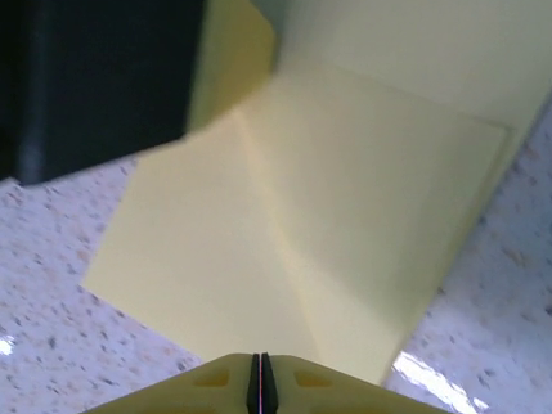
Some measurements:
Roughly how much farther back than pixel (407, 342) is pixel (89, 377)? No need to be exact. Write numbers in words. five centimetres
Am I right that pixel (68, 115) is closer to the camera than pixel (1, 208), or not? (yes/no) yes
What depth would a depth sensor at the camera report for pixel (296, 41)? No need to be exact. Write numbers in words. fourteen centimetres
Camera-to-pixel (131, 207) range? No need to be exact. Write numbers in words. seventeen centimetres
